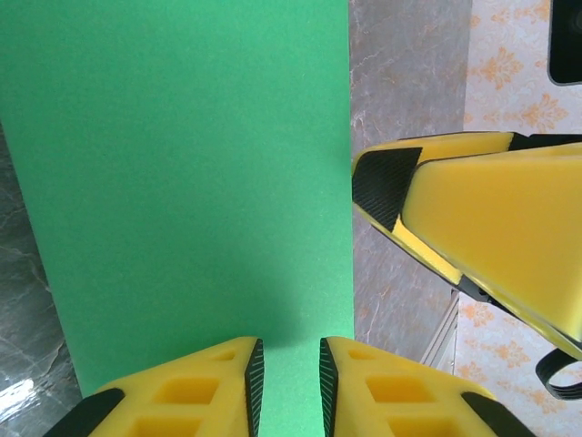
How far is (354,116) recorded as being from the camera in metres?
0.250

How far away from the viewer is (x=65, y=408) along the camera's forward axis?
0.117 m

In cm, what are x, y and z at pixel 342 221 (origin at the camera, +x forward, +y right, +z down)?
(10.1, 1.6, 0.1)

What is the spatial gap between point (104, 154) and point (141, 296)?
3.4 centimetres

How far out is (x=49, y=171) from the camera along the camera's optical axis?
76 millimetres

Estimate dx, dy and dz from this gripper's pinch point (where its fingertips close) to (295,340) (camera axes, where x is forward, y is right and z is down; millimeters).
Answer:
(5, 1, -1)

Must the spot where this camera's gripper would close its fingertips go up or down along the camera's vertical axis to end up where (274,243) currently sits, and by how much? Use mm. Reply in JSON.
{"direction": "up", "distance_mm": 28}

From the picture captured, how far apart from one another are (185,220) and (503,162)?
0.069 metres

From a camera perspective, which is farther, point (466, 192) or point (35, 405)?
point (35, 405)

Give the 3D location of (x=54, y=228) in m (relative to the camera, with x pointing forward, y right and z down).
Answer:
(0.078, -0.051, 0.002)

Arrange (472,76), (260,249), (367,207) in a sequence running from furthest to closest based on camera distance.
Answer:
(472,76) > (367,207) > (260,249)

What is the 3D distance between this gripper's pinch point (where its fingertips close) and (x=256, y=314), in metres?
0.013

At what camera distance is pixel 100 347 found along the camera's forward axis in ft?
0.275

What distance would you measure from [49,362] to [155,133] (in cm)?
8.5

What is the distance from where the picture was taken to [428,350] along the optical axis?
53.6 cm

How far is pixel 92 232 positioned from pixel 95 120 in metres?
0.024

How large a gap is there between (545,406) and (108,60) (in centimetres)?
85.1

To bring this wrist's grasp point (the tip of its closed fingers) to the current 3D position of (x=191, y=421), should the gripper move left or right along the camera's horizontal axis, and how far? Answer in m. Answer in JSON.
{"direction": "left", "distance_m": 0.017}

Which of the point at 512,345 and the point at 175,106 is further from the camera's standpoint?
the point at 512,345

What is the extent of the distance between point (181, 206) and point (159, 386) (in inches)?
1.54

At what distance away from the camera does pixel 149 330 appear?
0.282 feet

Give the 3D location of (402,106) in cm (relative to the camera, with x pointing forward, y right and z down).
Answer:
(32.3, 10.5, -10.2)

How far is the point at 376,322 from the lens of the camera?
0.339m

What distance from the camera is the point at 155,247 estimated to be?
0.276 ft

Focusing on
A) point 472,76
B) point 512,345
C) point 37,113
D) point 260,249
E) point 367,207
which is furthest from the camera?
point 512,345

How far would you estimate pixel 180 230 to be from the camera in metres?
0.086

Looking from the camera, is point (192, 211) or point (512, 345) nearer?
point (192, 211)
